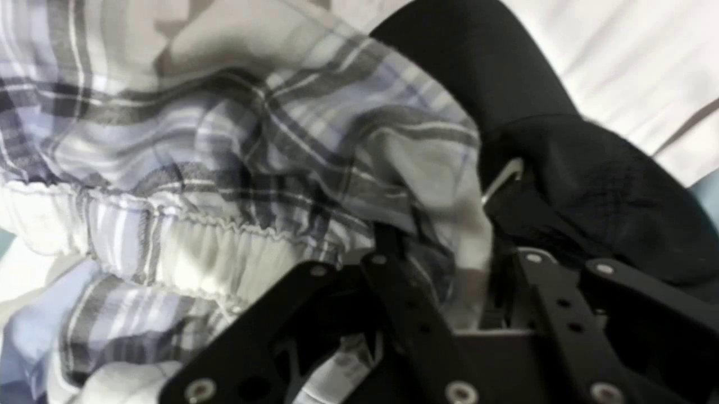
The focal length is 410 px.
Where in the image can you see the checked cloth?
[314, 140]

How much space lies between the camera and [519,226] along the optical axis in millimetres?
241

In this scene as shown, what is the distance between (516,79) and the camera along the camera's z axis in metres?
0.198

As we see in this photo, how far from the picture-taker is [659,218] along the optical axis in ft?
0.727

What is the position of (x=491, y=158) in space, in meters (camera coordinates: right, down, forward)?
(0.063, -0.022, 0.200)

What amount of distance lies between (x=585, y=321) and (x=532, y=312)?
0.018 metres

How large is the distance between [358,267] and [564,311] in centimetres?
5.8

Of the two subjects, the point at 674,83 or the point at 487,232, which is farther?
the point at 674,83

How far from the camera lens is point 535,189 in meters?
0.226

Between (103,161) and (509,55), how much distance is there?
0.195 metres

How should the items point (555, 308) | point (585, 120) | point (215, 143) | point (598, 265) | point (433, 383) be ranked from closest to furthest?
point (433, 383)
point (555, 308)
point (598, 265)
point (215, 143)
point (585, 120)

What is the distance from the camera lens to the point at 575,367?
0.076m

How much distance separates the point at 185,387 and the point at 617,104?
0.801 feet

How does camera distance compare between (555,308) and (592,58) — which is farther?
(592,58)

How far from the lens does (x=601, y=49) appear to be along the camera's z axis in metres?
0.214

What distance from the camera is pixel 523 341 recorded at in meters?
0.095

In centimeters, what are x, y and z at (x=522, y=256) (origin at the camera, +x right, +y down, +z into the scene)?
(5.1, 1.7, 13.2)

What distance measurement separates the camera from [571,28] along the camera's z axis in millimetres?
212
